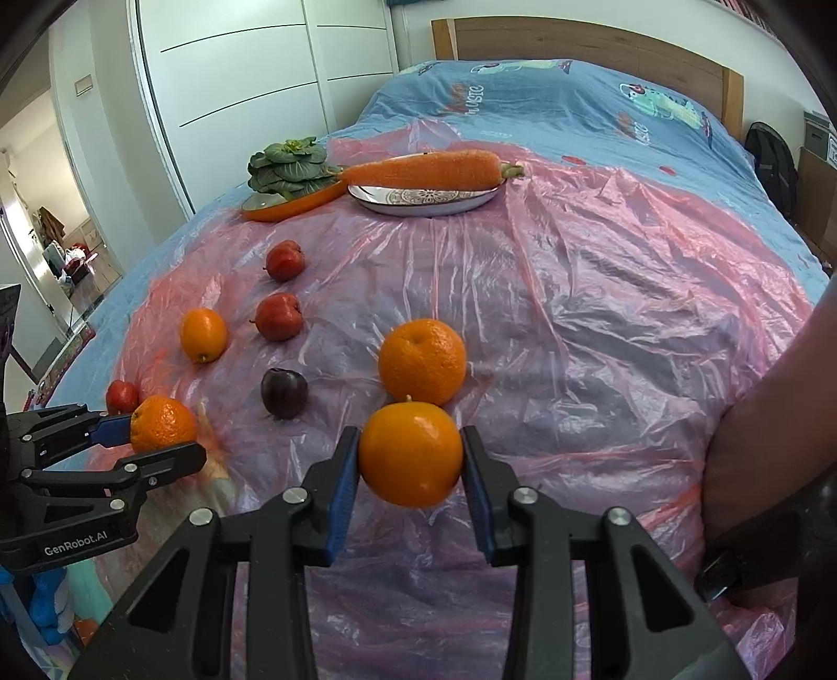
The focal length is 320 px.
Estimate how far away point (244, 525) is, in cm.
6.9
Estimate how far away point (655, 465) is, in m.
0.113
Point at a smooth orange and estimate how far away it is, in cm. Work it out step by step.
Pixel: (411, 444)
Edges: (358, 449), (462, 459)
Size in pixels = sqrt((462 - 358)^2 + (459 - 449)^2) = 104 px
Real size: about 3.5 cm
Depth = focal length * real size / size in pixels = 320 * 3.5 / 104 = 10.8 cm
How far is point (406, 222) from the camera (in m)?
0.289
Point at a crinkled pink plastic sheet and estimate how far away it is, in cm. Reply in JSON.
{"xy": [614, 308], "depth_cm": 17.0}
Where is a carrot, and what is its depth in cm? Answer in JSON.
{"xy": [445, 171], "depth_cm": 30.9}
